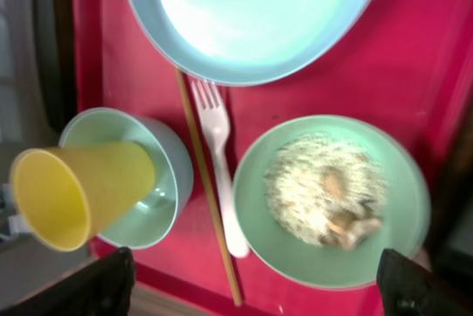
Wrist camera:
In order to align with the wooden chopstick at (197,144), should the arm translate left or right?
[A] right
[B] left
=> [B]
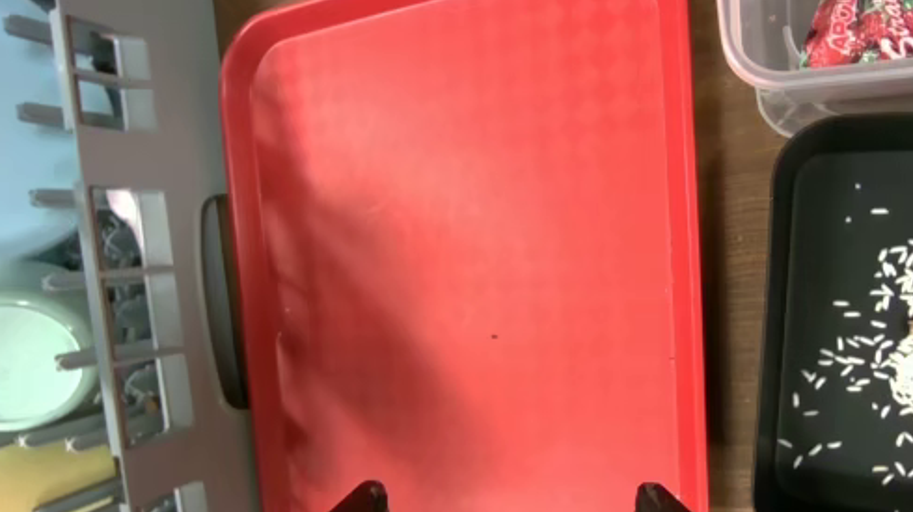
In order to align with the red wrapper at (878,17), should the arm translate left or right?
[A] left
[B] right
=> [B]
